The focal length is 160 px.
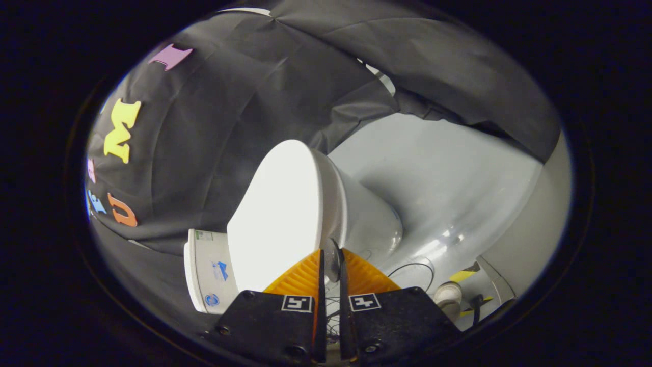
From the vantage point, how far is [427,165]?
54.2 cm

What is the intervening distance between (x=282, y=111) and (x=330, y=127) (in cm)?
31.8

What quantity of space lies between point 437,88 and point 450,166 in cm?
31.9

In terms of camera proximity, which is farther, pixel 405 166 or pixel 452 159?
pixel 405 166

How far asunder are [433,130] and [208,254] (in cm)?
101.8

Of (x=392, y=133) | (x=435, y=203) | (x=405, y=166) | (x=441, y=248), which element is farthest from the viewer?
(x=392, y=133)

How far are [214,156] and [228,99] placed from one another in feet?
1.20

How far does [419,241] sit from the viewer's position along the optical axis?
17.58 inches

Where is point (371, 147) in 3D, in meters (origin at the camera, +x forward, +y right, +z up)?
(0.744, 0.194, 0.211)

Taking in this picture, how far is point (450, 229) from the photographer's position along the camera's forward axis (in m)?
0.40

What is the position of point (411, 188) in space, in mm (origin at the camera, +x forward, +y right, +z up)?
(545, 294, -10)

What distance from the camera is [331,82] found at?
2.175 ft

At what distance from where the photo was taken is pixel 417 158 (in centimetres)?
57.8

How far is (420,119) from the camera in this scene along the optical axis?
633 millimetres

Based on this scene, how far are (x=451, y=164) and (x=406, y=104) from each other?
44.3 centimetres

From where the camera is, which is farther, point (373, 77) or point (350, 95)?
point (350, 95)

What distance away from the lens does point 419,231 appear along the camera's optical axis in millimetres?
461

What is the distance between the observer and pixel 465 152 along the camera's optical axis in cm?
44.8

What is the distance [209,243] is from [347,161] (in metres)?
0.73

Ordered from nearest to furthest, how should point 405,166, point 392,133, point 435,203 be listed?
point 435,203
point 405,166
point 392,133

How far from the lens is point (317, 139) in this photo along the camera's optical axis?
1008mm

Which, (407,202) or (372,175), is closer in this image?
(407,202)

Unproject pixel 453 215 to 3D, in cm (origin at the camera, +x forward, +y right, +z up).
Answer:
(40.9, 39.3, -10.9)
